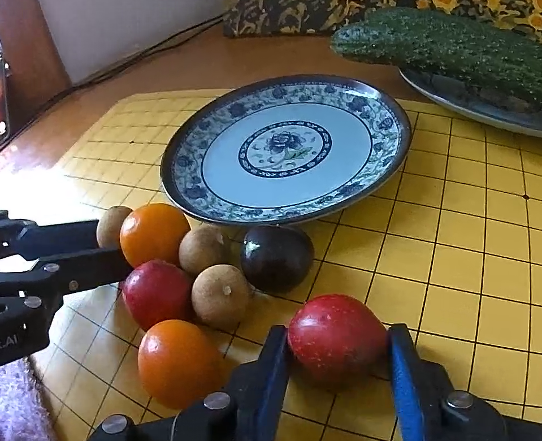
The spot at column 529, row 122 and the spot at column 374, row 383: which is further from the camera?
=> the spot at column 529, row 122
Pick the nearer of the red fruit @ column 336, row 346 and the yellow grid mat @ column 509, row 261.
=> the red fruit
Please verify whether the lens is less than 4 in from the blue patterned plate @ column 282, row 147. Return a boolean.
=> false
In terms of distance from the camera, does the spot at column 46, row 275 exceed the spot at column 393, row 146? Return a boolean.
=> false
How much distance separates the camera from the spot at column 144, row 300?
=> ~5.1 in
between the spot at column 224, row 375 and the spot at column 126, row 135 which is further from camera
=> the spot at column 126, row 135
